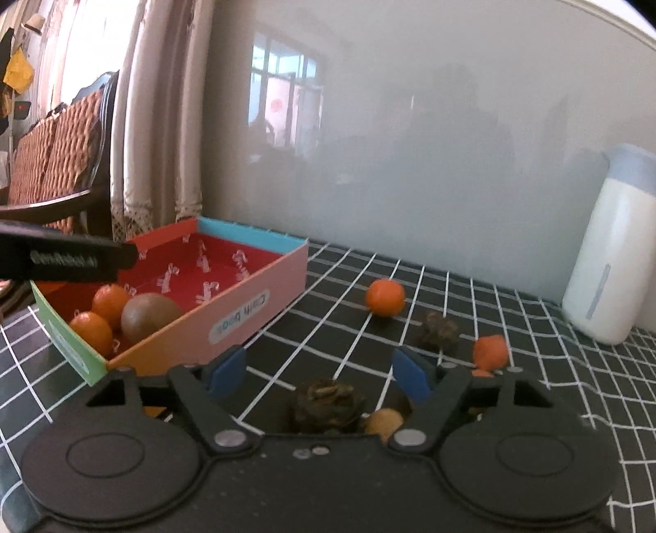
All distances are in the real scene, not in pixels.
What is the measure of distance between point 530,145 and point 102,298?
56.0cm

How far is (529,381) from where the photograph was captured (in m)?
0.073

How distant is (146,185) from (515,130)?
65.8 centimetres

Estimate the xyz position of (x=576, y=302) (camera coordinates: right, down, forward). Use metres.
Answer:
(0.344, 0.030, 0.307)

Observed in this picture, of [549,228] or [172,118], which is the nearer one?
[549,228]

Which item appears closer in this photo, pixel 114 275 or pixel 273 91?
pixel 114 275

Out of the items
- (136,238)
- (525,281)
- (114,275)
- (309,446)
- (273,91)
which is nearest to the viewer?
(309,446)

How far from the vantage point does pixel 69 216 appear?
47.3 cm

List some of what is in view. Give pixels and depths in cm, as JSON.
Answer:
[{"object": "dark pinecone-like fruit", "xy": [328, 404], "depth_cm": 16.6}, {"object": "table", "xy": [571, 383], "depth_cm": 21.1}]

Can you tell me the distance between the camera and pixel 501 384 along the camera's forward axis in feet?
0.246

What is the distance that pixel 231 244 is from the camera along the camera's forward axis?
0.360 m

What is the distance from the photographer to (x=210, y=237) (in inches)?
14.54

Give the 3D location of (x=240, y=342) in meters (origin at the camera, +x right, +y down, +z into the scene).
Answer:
(-0.067, 0.050, 0.239)

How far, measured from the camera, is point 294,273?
303 millimetres

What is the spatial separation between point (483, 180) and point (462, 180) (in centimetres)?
3.3

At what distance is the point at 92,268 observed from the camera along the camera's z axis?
0.118 metres

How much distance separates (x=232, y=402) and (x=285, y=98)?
1.651ft

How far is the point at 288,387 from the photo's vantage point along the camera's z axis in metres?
0.209
